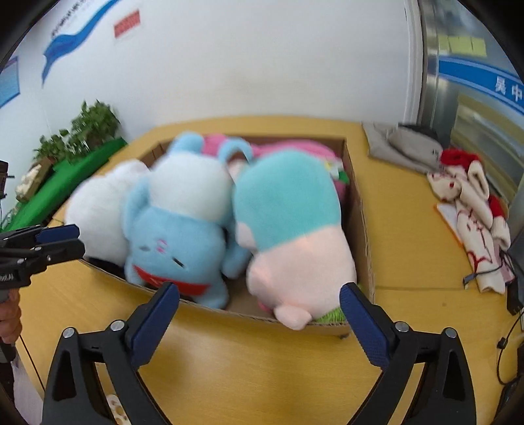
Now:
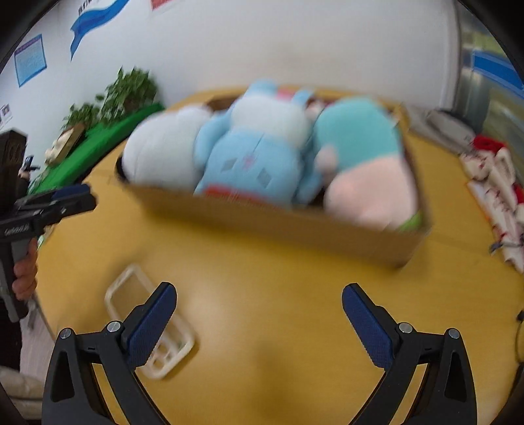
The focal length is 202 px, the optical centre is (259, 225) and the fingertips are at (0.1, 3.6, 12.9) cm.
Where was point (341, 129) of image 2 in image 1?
[259, 200]
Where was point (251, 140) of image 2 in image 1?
[164, 219]
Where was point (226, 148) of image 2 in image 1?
[142, 225]
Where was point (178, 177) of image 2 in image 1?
[111, 248]
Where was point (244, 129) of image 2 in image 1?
[159, 204]
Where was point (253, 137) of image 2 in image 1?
[167, 214]
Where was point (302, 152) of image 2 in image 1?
[222, 225]
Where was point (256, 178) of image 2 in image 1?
[173, 260]
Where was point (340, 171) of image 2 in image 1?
[258, 253]
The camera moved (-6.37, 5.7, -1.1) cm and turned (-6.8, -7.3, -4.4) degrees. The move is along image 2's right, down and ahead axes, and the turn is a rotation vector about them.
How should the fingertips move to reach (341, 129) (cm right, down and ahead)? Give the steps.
In image 1: (259, 200)
Lens distortion: too large to triangulate
Depth ≈ 20.2 cm
Right of the camera ≈ 9.5 cm
Down from the camera ≈ -11.1 cm
From the fingertips = (right, down, depth) − fingertips = (9.5, -11.1, 20.2) − (0.1, 3.6, 12.9) = (9.4, -14.7, 7.3) cm
Between the fingers? no
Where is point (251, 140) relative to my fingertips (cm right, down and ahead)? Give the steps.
In image 1: (164, 219)
Lens distortion: too large to triangulate
Depth ≈ 22.8 cm
Right of the camera ≈ -1.1 cm
Down from the camera ≈ -10.3 cm
From the fingertips = (right, down, depth) − fingertips = (-1.1, -10.3, 22.8) − (0.1, 3.6, 12.9) = (-1.2, -13.9, 9.9) cm
Between the fingers? no
